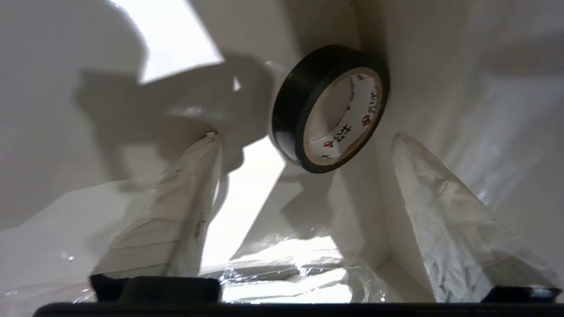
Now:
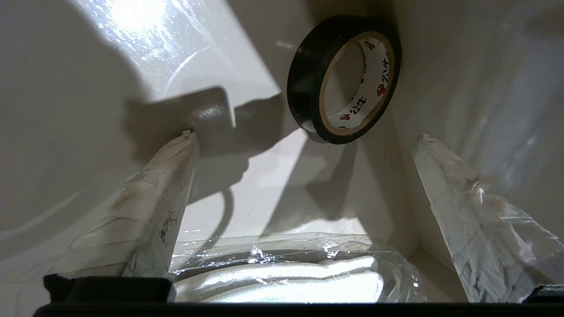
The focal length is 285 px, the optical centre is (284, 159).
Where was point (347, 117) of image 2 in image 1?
[330, 144]
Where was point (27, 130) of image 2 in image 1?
out of view
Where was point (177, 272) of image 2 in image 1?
hidden
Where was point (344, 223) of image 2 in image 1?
[317, 241]
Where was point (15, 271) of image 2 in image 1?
out of view
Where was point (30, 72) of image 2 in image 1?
out of view
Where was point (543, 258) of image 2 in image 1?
on the gripper
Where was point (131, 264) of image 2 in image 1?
on the gripper
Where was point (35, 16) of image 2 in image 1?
out of view
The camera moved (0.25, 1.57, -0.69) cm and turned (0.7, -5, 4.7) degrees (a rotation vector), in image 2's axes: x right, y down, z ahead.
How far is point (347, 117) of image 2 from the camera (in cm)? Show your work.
In image 1: (330, 144)
Lens distortion: small
Without the rotation = (330, 144) rotated by (-0.7, 5, -4.7) degrees = (355, 142)
Shift in y = 142 - 117 = 25 px
Pixels from centre = 142 - 159 = -17 px
Depth = (focal length · move down - pixels from centre · move ahead) / shift = (285 · 1.57 - (-17) · (-0.69)) / 25 = (447.45 - 11.73) / 25 = 435.72 / 25 = 17.4 cm
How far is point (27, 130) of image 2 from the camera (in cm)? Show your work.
In image 1: out of view, so can't triangulate
Depth by eye ≈ 9.5 cm
